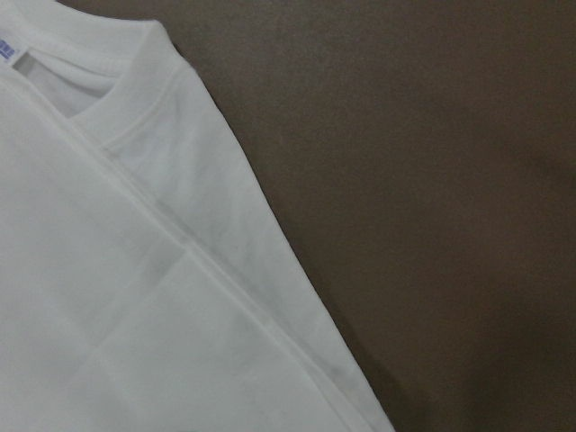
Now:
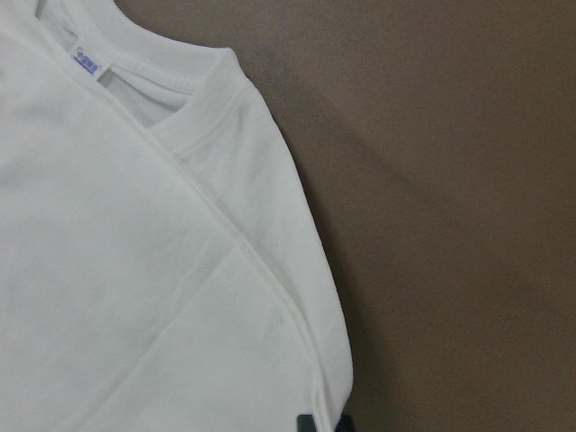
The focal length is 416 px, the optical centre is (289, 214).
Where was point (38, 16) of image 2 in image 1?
out of view
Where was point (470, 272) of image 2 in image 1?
[529, 347]
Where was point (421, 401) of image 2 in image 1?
out of view
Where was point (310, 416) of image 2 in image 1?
out of view
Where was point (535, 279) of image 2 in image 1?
out of view
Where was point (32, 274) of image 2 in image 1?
out of view
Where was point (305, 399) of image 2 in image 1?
out of view
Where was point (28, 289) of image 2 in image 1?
out of view
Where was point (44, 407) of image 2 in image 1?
out of view
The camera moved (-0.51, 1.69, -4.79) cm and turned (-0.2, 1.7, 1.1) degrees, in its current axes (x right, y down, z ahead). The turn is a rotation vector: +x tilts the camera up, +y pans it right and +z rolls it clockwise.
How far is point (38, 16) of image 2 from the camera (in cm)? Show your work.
Match in image 1: out of view, so can't triangulate
Estimated depth ≈ 26.3 cm
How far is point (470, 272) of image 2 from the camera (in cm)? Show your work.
Match in image 1: (529, 347)
Lens distortion: small
With the camera's turn undone = (529, 347) rotated by (0.2, -1.7, -1.1) degrees = (515, 339)
Shift in y = 339 - 272 = 67 px
Pixels from centre = 339 - 214 = 125 px
Depth = (focal length · move down - pixels from centre · move ahead) / shift = (416 · 1.69 - 125 · (-4.79)) / 67 = (703.04 - (-598.75)) / 67 = 1301.79 / 67 = 19.4 cm
